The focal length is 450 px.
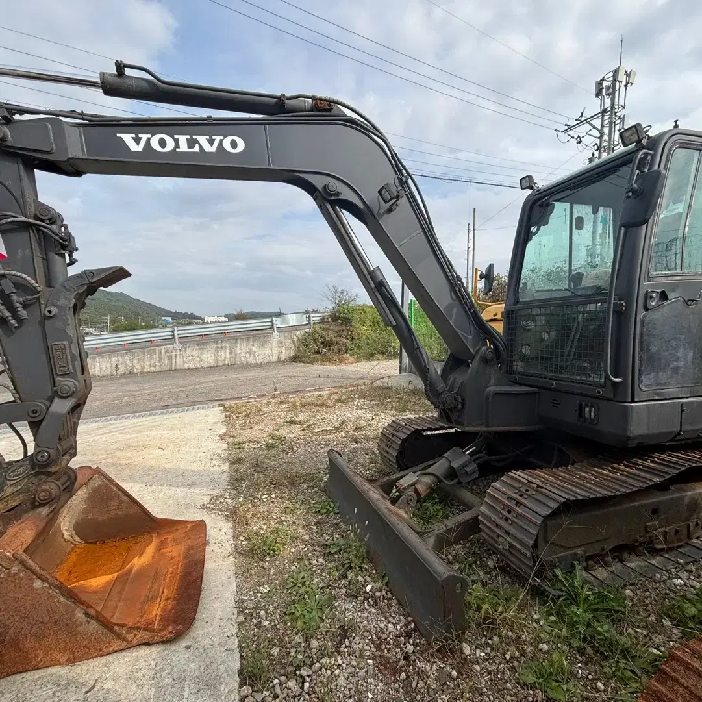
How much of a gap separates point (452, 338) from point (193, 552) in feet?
8.10

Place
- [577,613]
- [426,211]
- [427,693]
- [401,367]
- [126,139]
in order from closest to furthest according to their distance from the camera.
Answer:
[427,693] < [577,613] < [126,139] < [426,211] < [401,367]

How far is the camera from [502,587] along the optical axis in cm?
271

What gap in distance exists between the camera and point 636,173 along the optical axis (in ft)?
8.91

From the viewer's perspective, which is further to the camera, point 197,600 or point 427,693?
point 197,600

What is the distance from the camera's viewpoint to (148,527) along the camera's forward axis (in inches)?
134

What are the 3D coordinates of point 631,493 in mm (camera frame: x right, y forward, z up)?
(1839, 2973, -936)

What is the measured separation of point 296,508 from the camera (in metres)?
3.98

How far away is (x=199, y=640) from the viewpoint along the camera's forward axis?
2.40 metres

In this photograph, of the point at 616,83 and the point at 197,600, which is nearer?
the point at 197,600

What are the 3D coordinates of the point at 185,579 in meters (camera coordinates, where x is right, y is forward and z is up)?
(-1.02, 2.79, -1.40)

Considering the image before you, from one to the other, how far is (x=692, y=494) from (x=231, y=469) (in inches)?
168

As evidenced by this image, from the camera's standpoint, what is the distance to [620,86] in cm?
1942

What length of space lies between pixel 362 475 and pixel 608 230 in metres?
2.82

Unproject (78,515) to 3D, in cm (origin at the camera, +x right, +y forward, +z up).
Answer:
(-189, 315, -115)

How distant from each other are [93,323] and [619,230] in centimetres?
2650

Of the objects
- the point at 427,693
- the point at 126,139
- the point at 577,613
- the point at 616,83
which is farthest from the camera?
the point at 616,83

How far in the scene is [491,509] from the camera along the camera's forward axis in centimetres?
284

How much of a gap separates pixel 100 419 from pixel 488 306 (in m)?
7.41

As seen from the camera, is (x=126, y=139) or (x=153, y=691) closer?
(x=153, y=691)

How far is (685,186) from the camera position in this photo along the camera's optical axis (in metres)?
2.88

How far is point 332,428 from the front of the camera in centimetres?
677

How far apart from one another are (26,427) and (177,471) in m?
6.28
